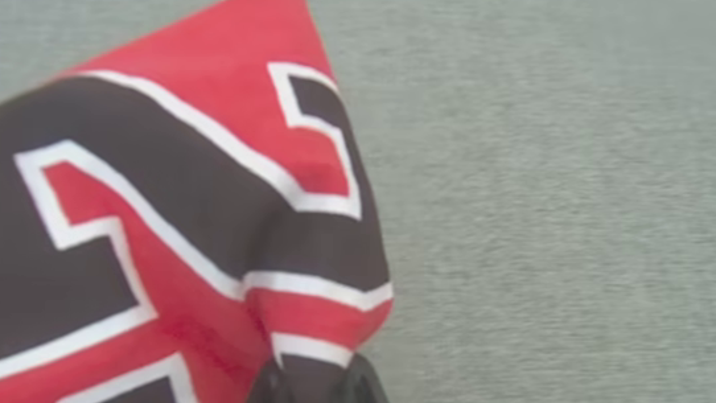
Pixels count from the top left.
How far away from the viewer does the spot at pixel [712, 258] sit? In mm, please. Answer in a sentence.
The spot at pixel [712, 258] sits about 193 millimetres away.
In this picture, how far from the camera is the spot at pixel [632, 156]? In mm, please. Tell me briefly.
Roughly 212 millimetres from the viewpoint.
Give me the range from the camera to the spot at pixel [513, 259]. In mm, please. Answer in a sentence.
It's roughly 181 millimetres from the lens.
Which is at a greater distance from the camera, the spot at pixel [503, 375] or the spot at pixel [522, 109]? Answer in a sentence.
The spot at pixel [522, 109] is farther.
Please report how much more distance separates the camera from the spot at pixel [432, 155] than from the spot at pixel [503, 311]. In mm, please. Answer in a sentence.
The gap is 28 millimetres.
